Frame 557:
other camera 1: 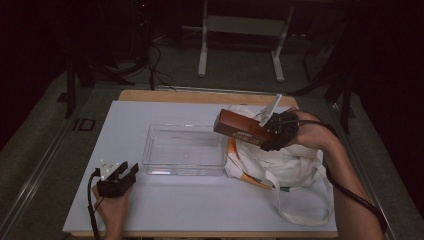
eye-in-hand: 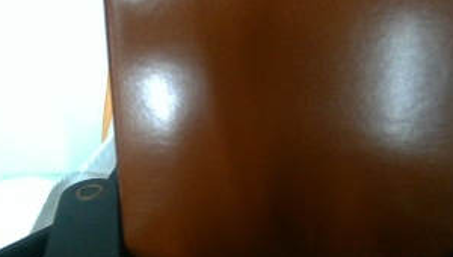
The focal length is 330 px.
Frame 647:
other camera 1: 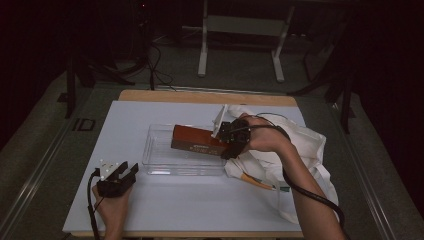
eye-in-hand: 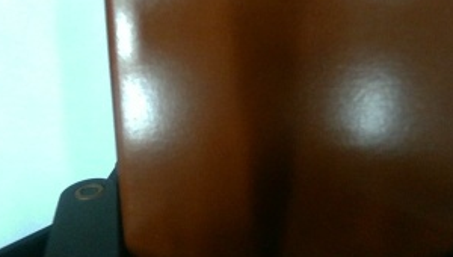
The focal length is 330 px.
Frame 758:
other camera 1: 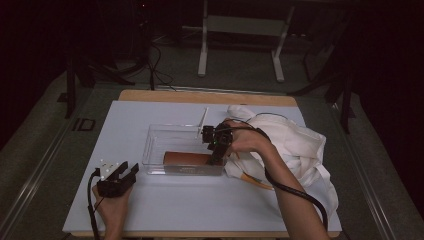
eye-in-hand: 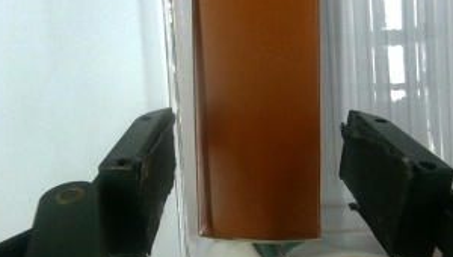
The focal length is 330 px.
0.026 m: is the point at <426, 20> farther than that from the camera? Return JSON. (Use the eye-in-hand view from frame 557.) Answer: {"answer": true}
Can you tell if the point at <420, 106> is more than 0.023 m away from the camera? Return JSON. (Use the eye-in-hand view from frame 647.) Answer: {"answer": true}
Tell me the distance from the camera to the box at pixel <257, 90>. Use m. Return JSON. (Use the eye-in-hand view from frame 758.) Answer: {"answer_m": 0.121}
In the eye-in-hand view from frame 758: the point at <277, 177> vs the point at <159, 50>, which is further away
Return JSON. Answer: {"answer": "point at <159, 50>"}
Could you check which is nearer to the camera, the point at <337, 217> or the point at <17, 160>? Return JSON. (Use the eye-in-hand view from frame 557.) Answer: {"answer": "point at <337, 217>"}
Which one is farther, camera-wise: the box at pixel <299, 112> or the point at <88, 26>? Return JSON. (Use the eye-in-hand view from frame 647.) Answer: {"answer": "point at <88, 26>"}
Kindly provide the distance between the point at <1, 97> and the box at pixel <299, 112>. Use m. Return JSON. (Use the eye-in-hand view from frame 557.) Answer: {"answer_m": 0.253}
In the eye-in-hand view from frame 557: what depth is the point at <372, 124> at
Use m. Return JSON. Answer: {"answer_m": 0.056}
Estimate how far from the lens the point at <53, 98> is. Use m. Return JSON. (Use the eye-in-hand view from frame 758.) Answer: {"answer_m": 0.199}
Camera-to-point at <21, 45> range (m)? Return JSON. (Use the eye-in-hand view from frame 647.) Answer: {"answer_m": 0.212}
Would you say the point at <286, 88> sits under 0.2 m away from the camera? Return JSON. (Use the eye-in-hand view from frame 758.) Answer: {"answer": true}
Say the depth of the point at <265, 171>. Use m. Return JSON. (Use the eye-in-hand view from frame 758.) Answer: {"answer_m": 0.124}
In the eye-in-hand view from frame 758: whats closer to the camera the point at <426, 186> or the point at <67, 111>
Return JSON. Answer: {"answer": "point at <426, 186>"}
